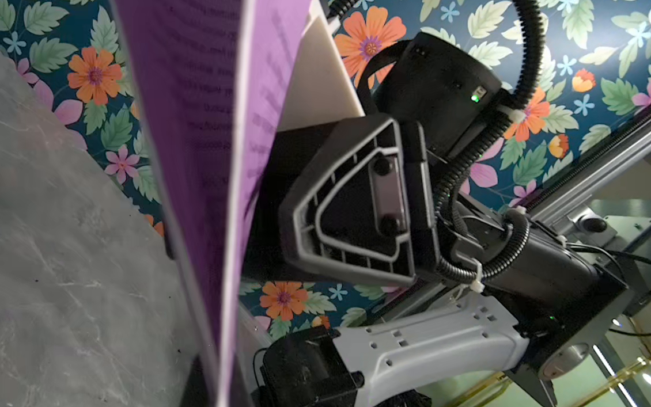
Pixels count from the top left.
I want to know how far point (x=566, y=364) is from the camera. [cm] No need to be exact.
47
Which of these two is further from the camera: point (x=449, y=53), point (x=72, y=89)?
point (x=72, y=89)
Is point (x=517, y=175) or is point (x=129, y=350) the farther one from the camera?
point (x=517, y=175)
